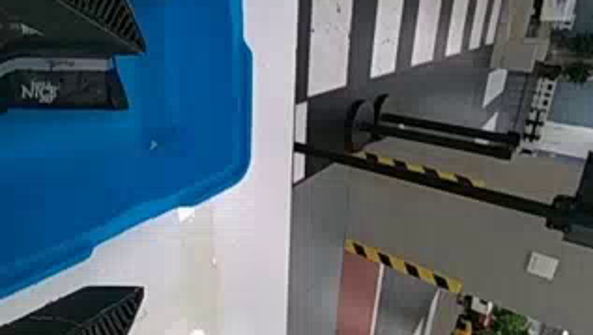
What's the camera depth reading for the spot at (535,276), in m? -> About 2.18 m.
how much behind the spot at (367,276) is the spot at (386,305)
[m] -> About 0.76 m.
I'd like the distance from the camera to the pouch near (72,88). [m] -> About 0.27 m.
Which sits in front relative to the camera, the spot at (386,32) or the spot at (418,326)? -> The spot at (386,32).
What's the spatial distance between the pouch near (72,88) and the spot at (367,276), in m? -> About 3.42 m.
